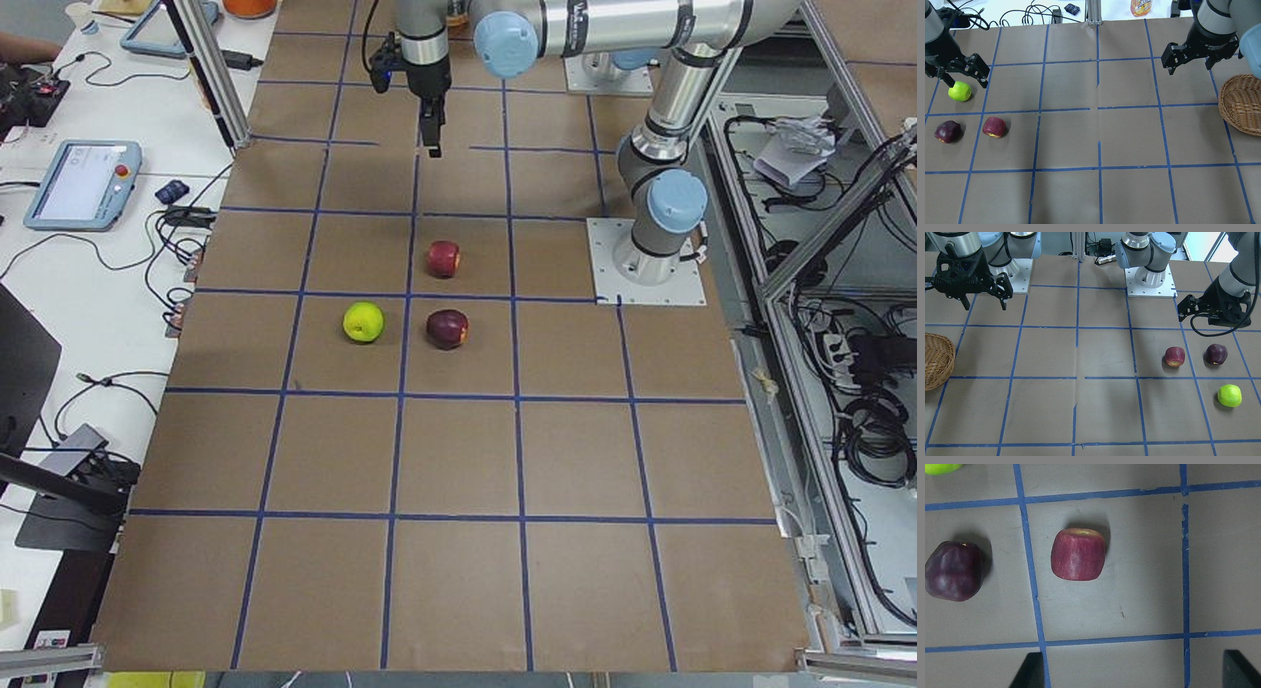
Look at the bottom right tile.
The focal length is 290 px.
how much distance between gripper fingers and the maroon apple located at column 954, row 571 0.329 metres.
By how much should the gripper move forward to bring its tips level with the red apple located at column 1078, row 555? 0.227 metres.
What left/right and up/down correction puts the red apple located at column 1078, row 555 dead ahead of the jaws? 0.053 metres left and 0.027 metres up.
